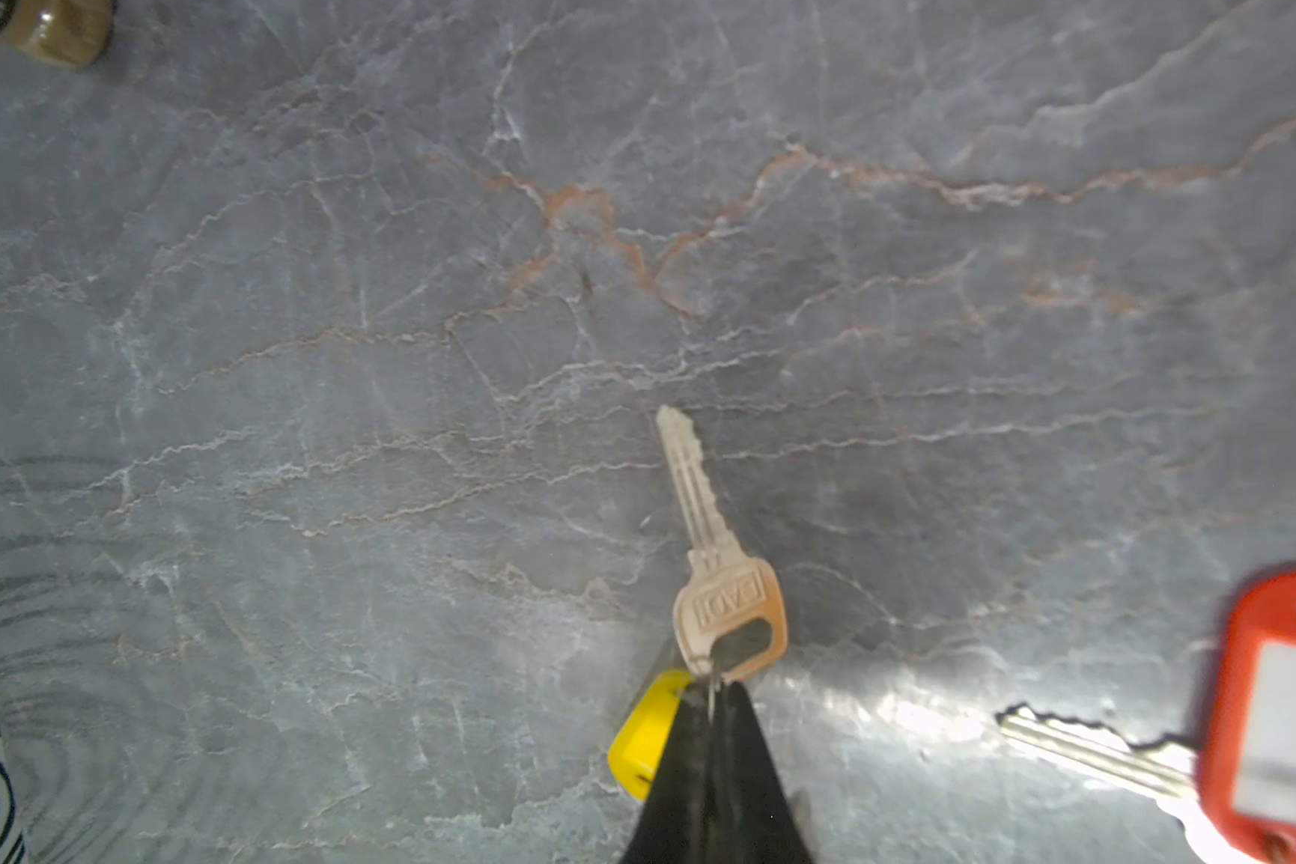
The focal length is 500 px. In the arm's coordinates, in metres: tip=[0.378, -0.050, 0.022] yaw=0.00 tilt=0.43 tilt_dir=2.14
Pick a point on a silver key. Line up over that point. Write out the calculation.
Silver key: at (1087, 749)
Going straight down, the gripper lands at: (728, 657)
Offset right in the image ≈ 0.070 m
Offset up in the image ≈ -0.010 m
Image right, in the arm's axes = (cos(yaw), sin(yaw)) = (cos(0.00), sin(0.00)) = (1.000, 0.000)
Image up, in the arm's axes = (-sin(yaw), cos(yaw)) = (0.000, 1.000)
Move = offset right * image right + offset up * image up = 0.070 * (1.000, 0.000) + (-0.010) * (0.000, 1.000) = (0.070, -0.010) m
Goal = tip + move = (0.378, -0.050) + (0.070, -0.010) = (0.448, -0.060) m
Distance to move = sqrt(0.070^2 + (-0.010)^2) = 0.071 m
Lined up before moving (within 0.02 m)? 0.071 >= 0.02, so no
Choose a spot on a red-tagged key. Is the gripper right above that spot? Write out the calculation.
Red-tagged key: at (1262, 796)
Going straight down, the gripper lands at: (728, 657)
Offset right in the image ≈ 0.096 m
Offset up in the image ≈ -0.011 m
Image right, in the arm's axes = (cos(yaw), sin(yaw)) = (cos(0.00), sin(0.00)) = (1.000, 0.000)
Image up, in the arm's axes = (-sin(yaw), cos(yaw)) = (0.000, 1.000)
Move = offset right * image right + offset up * image up = 0.096 * (1.000, 0.000) + (-0.011) * (0.000, 1.000) = (0.096, -0.011) m
Goal = tip + move = (0.378, -0.050) + (0.096, -0.011) = (0.474, -0.061) m
Distance to move = sqrt(0.096^2 + (-0.011)^2) = 0.097 m
Lined up (within 0.02 m)? 0.097 >= 0.02, so no
